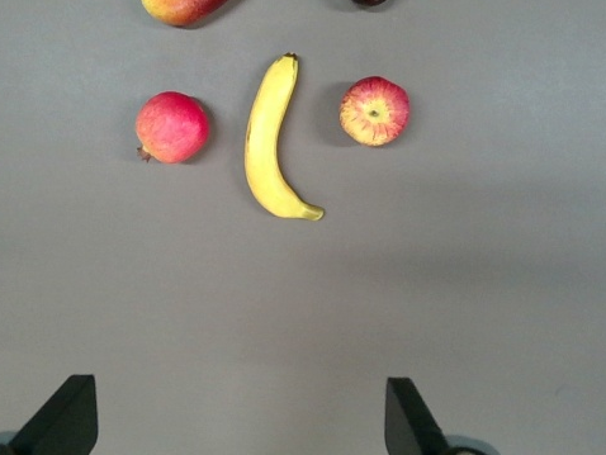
how far apart the surface at (x=422, y=52) and the surface at (x=105, y=276)
Measure in mm. Number only.
473
What distance separates the surface at (x=500, y=431) from the camera (mm)? Number only.
663
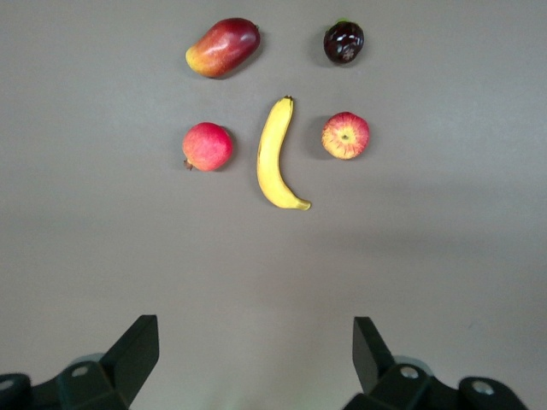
how far apart the surface at (x=84, y=173) and the surface at (x=172, y=95)
Measure in mm. Number only.
222
What distance separates the surface at (x=297, y=219) from the camera (mm)? Number only.
599
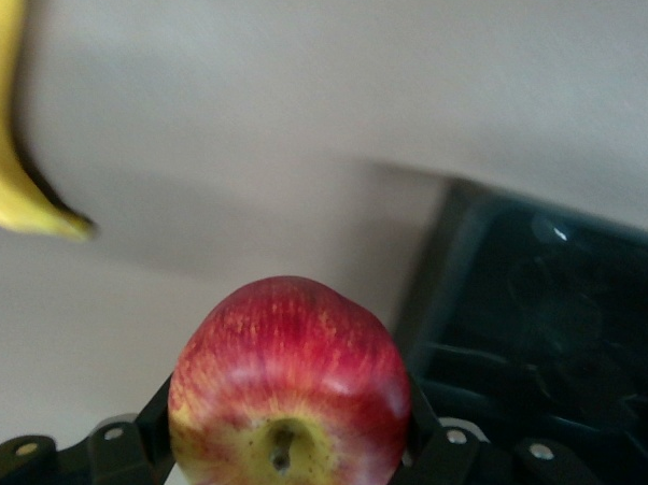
how far apart the surface at (x=509, y=79) and the surface at (x=377, y=139)
Measure in mm. Number only.
88
What distance separates the surface at (x=509, y=79) from the camera (mm)? Number only.
258
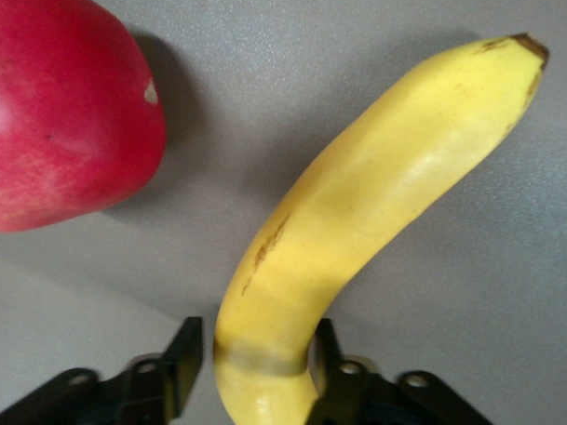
how far apart the surface at (x=491, y=412) and the surface at (x=440, y=363)
Measure in mm. Number only.
36
What distance separates the surface at (x=210, y=318) from the camera (mm)? Number only.
174
